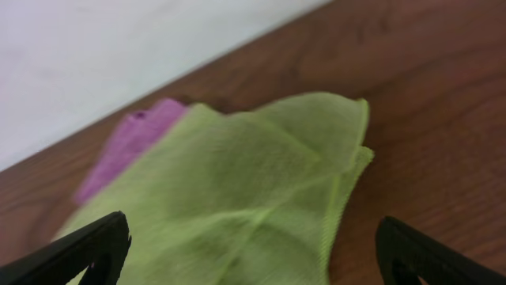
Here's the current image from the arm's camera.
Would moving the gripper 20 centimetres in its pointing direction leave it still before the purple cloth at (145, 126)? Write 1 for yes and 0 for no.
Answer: 0
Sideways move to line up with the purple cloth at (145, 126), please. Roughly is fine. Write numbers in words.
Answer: Nine centimetres left
